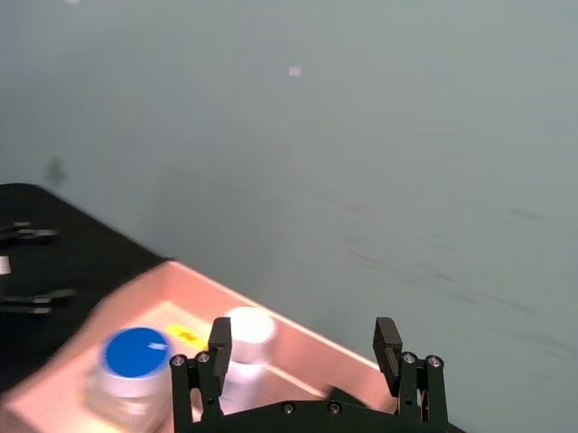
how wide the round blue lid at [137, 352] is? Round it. Roughly 5 centimetres
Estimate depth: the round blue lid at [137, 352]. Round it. Roughly 27 centimetres
